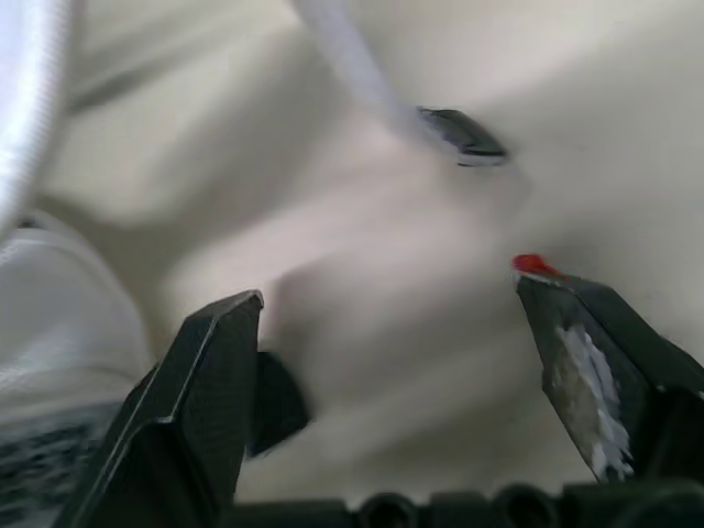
How long would a straight line from the surface at (31, 360) to the surface at (479, 190) be? Use millimetres. About 112 millimetres apart.
how much behind the surface at (88, 246) is the surface at (308, 92)
Use millimetres. Approximately 21 millimetres.
Depth reading at the surface at (234, 315)? Use millimetres. Looks like 83 millimetres.
Taking the surface at (31, 360) as the reference, how far behind it is the surface at (406, 196) in depth? Use millimetres. Just about 29 millimetres.
depth of the surface at (479, 190)
Use millimetres. Close to 115 millimetres.
Camera-to-surface at (333, 305) range? Use millimetres. Close to 111 millimetres.
The surface at (406, 196) from the surface at (234, 315), distance? Use millimetres. 58 millimetres or so.
